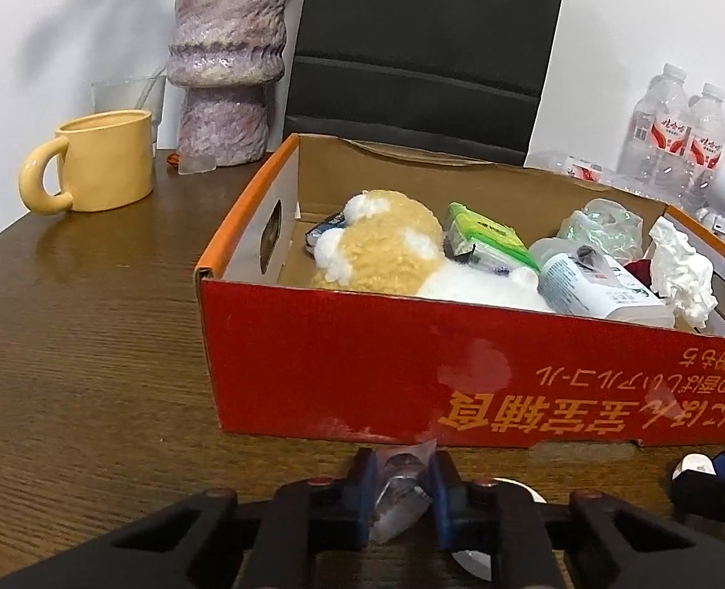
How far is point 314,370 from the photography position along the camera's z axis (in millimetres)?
158

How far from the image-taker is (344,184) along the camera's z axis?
354 millimetres

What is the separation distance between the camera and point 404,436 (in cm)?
17.8

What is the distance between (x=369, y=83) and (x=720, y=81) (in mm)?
515

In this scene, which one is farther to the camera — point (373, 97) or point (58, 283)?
point (373, 97)

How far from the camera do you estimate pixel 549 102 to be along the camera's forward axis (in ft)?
1.79

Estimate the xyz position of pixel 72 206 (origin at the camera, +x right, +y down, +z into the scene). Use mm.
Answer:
(-268, -88, 369)

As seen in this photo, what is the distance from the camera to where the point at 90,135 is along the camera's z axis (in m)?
0.34

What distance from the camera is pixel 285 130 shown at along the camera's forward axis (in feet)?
1.53

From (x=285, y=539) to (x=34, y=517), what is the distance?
0.428 ft

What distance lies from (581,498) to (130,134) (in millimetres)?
419

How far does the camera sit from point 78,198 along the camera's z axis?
364mm

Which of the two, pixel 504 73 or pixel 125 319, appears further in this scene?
pixel 504 73

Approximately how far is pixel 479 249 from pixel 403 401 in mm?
115

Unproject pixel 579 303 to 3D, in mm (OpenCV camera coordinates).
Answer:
(118, 3, 236)

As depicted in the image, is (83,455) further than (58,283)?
No

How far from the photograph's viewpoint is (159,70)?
548 millimetres
